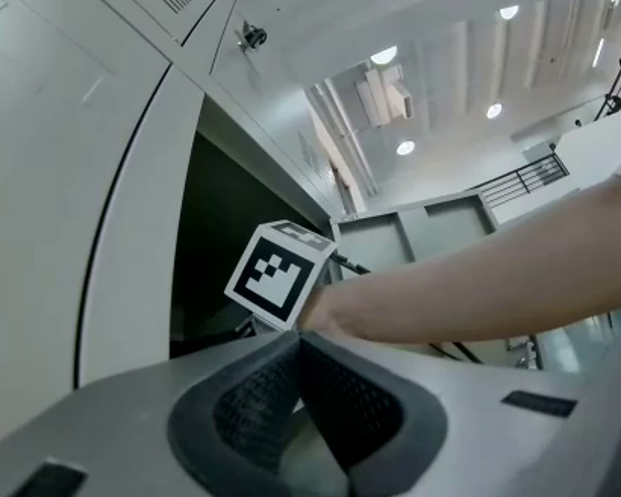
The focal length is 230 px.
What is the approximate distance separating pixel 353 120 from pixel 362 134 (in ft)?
1.475

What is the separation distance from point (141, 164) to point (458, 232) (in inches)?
14.54

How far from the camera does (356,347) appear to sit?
3.69 inches

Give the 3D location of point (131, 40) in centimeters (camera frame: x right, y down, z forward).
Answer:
(-9.6, -10.8, 7.1)

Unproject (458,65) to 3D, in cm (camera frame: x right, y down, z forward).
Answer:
(301.4, -350.6, 323.8)

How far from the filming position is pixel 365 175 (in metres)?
5.734

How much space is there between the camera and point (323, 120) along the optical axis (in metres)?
3.943

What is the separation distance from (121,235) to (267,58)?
0.394 m

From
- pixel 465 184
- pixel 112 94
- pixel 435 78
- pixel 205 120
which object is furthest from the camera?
pixel 465 184

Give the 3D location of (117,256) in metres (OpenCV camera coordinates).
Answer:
(-0.063, 0.005, 0.062)

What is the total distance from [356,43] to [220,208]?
141.0cm

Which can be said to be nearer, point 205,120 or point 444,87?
point 205,120

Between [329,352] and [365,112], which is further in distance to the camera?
[365,112]

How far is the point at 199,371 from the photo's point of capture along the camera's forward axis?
7.2 centimetres

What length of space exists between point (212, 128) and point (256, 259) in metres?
0.112

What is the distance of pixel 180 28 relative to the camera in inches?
4.37

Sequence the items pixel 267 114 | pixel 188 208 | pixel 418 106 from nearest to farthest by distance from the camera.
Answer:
1. pixel 267 114
2. pixel 188 208
3. pixel 418 106

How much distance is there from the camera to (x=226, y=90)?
0.154 m

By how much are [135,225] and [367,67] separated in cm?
465.7

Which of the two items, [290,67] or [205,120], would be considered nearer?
[205,120]

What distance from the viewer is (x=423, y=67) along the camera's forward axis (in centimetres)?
329.0

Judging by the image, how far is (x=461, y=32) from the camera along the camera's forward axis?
262.4cm

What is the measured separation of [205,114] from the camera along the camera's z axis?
0.137 m
